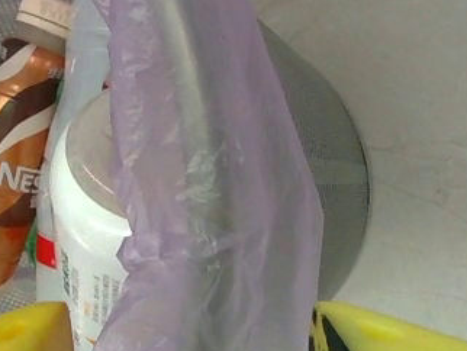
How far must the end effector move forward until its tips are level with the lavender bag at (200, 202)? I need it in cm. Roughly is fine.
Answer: 2 cm
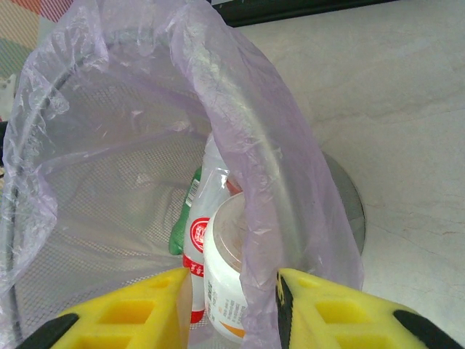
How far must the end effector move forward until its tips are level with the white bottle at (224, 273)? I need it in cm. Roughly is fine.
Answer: 4 cm
